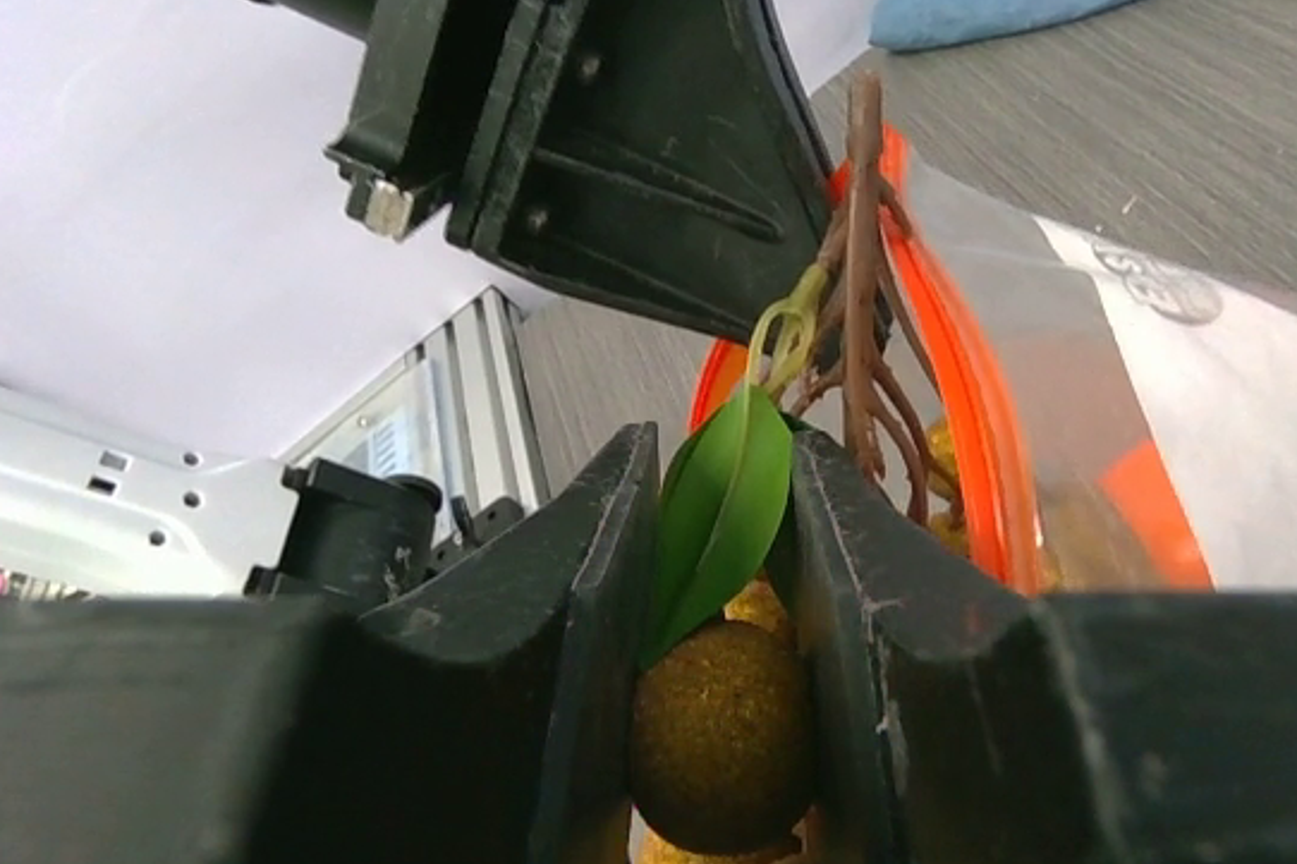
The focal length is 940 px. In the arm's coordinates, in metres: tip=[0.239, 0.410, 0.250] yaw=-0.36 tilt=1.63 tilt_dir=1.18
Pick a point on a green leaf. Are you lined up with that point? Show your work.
Green leaf: pixel (731, 475)
Spot straight below the gripper: (1109, 832)
Offset right in the image ≈ 0.007 m (measured in the arm's xy plane; from this camera angle, the point appears left of the landing spot)
Offset up in the image ≈ -0.013 m (measured in the arm's xy plane; from this camera angle, the point appears above the landing spot)
Image right, in the arm's axes = (cos(yaw), sin(yaw)) = (cos(-0.36), sin(-0.36)) = (0.936, -0.352)
Image up, in the arm's axes = (-sin(yaw), cos(yaw)) = (0.352, 0.936)
Move = offset right × image right + offset up × image up = 0.007 × (0.936, -0.352) + (-0.013) × (0.352, 0.936) = (0.002, -0.015) m
Goal = tip + move = (0.239, 0.410) + (0.002, -0.015) = (0.241, 0.395) m
Distance to move = √(0.002² + (-0.015)²) = 0.015 m
Lined up (within 0.02 m)? 0.015 < 0.02, so yes
